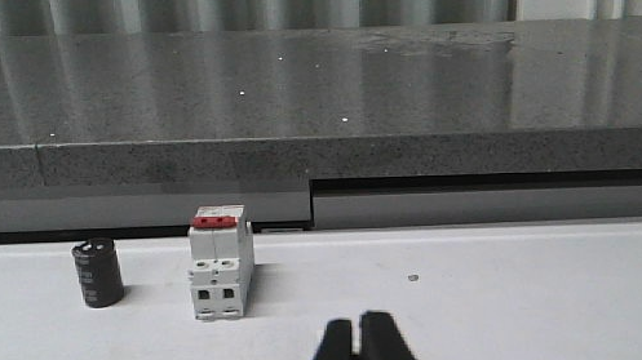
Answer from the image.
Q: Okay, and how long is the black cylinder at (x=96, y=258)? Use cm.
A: 5.2 cm
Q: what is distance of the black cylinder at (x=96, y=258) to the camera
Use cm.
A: 47.0 cm
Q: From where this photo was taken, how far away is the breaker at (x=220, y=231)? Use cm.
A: 45.7 cm
